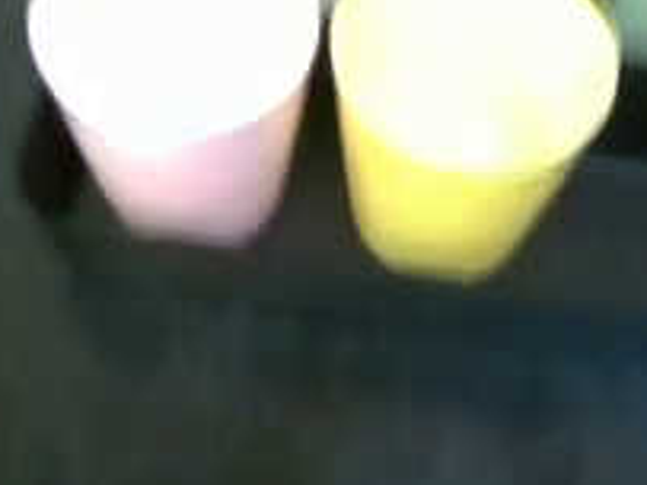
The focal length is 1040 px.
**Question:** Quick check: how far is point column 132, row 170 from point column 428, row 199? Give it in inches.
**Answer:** 3.0 in

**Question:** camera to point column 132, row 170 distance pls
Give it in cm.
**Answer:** 26.6 cm

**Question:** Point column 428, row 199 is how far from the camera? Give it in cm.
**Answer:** 26.0 cm

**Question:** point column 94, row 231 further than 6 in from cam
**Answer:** yes

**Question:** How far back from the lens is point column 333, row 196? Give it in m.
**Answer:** 0.339 m

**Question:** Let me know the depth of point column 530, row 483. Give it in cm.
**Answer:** 30.0 cm

